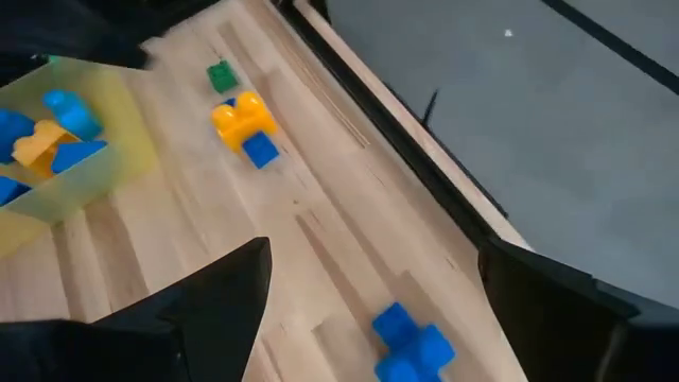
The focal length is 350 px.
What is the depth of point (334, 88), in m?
0.457
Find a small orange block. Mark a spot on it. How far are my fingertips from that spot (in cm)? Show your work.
Where the fingertips would meet: pixel (379, 251), depth: about 10.9 cm
Small orange block: pixel (244, 120), depth: about 40.3 cm
Ahead = object depth - fingertip depth = 40.3 - 10.9 = 29.4 cm
Right of the fingertips: about -13.0 cm
Down from the fingertips: about -10.3 cm
Straight-line distance = sqrt(ahead^2 + right^2 + down^2) = sqrt(29.4^2 + (-13.0)^2 + (-10.3)^2) = 33.8 cm
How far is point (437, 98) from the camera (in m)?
1.508
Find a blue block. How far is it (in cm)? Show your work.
Location: (260, 149)
Opposite edges: (250, 157), (271, 141)
Size in pixels = sqrt((271 - 250)^2 + (157 - 141)^2) = 26 px
True size: about 3.1 cm
Distance from the camera = focal length * true size / size in pixels = 350 * 3.1 / 26 = 41.7 cm
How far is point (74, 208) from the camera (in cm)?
42.7
